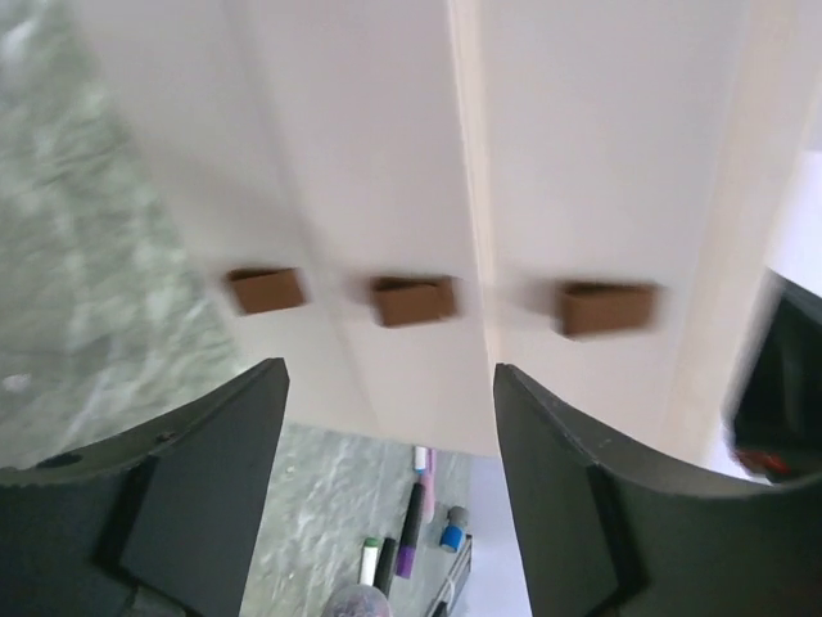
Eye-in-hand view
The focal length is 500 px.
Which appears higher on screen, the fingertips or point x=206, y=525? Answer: the fingertips
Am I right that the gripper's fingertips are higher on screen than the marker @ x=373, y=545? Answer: yep
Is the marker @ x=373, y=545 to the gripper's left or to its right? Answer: left
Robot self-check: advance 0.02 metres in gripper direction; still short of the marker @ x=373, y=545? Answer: yep
